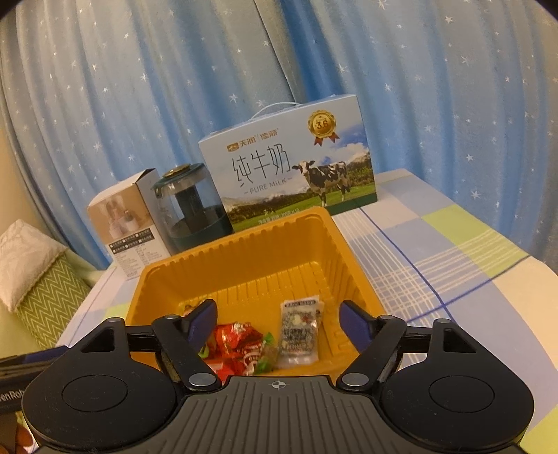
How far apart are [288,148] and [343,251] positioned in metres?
0.224

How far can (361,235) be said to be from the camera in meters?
0.393

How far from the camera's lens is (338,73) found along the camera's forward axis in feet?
1.593

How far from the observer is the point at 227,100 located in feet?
2.146

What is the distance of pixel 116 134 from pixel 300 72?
0.646m

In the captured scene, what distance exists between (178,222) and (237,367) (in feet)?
1.152

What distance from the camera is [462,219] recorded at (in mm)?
337

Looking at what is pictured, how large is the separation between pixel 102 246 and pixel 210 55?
0.986 m

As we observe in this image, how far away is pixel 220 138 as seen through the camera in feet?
1.285

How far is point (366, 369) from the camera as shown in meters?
0.061

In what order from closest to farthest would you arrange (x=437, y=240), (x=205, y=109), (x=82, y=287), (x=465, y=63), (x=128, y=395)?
(x=128, y=395) → (x=437, y=240) → (x=465, y=63) → (x=205, y=109) → (x=82, y=287)

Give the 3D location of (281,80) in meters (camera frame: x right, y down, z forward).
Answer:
(0.006, -0.351, 0.493)

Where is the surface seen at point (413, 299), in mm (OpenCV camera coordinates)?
(151, 65, 261)

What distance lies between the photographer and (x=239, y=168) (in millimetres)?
417

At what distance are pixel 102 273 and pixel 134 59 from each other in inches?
36.43

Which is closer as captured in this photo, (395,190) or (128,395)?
(128,395)

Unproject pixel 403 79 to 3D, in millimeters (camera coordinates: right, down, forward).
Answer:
(295, -383, 478)

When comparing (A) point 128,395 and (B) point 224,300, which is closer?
(A) point 128,395

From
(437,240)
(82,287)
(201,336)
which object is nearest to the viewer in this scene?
(201,336)

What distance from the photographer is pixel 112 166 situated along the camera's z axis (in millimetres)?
790

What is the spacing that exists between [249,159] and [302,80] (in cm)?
27.4

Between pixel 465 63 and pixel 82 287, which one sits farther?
pixel 82 287

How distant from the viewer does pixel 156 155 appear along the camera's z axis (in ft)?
2.403
